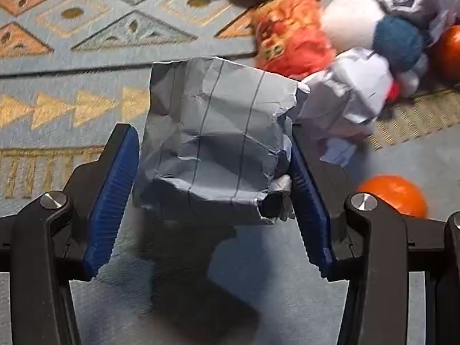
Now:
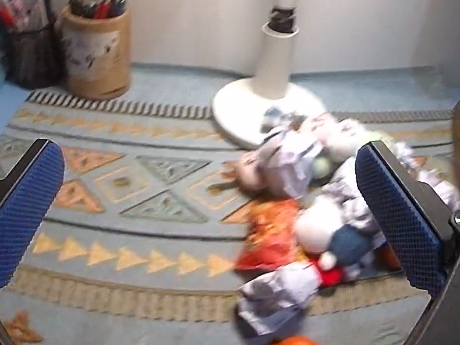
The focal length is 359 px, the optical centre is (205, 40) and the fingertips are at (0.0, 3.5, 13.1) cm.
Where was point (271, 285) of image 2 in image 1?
[330, 85]
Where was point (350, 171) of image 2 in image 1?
out of view
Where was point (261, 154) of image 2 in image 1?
out of view
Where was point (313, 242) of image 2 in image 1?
[353, 41]
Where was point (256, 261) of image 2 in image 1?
[284, 70]
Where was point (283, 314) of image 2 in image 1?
[341, 150]
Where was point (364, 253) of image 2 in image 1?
[420, 52]
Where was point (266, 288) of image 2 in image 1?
[324, 93]
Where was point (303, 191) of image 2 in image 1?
out of view
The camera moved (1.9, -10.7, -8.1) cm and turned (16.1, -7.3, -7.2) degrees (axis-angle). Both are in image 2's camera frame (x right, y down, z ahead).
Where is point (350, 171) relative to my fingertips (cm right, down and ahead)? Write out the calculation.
In image 1: out of view, so can't triangulate
Estimated depth ≈ 32.6 cm
Right of the camera ≈ 14.6 cm
Down from the camera ≈ 13.3 cm
From the fingertips = (right, down, depth) - fingertips = (14.6, 13.3, 32.6) - (0.0, 3.5, 13.1) = (14.6, 9.8, 19.5) cm
Would the fingertips close on that exact spot? no
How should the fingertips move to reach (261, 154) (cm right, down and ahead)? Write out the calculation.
In image 1: out of view, so can't triangulate
Estimated depth ≈ 33.7 cm
Right of the camera ≈ 5.5 cm
Down from the camera ≈ 11.2 cm
From the fingertips = (right, down, depth) - fingertips = (5.5, 11.2, 33.7) - (0.0, 3.5, 13.1) = (5.5, 7.7, 20.6) cm
Would the fingertips close on that exact spot? no
